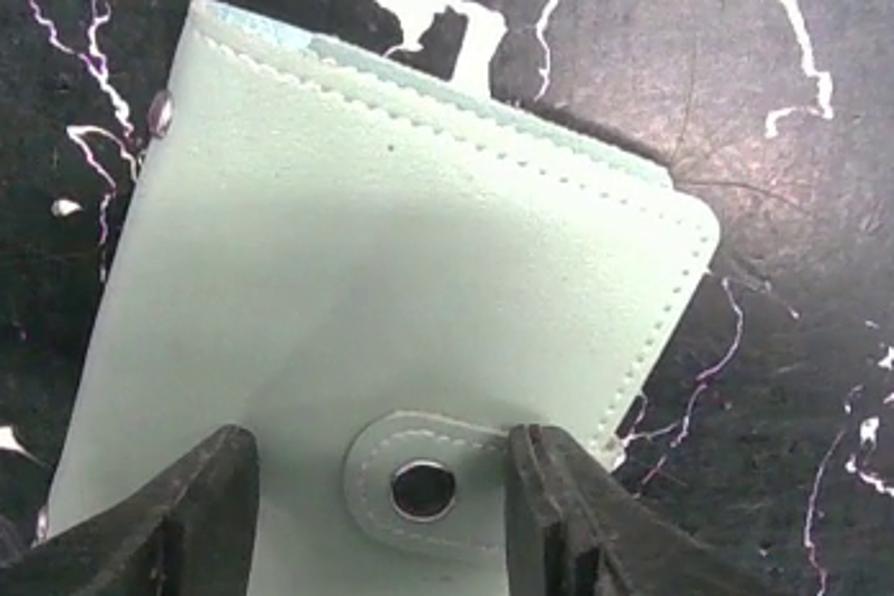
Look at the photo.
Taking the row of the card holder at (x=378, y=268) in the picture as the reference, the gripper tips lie below it.
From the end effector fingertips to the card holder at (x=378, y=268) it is 3cm.
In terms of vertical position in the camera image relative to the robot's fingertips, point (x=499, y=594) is further down.
